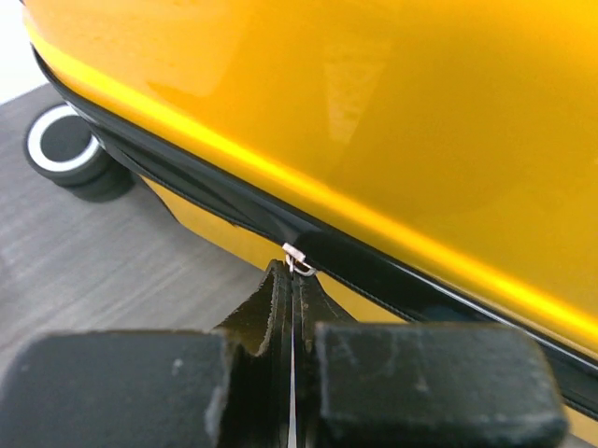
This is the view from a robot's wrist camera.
The z-distance from the camera to point (180, 315) is 232 mm.
The range from the camera to point (204, 263) is 247 mm.
The distance from the camera to point (241, 259) is 248 mm.
Point (403, 309) lies at roughly 124 mm from the camera.
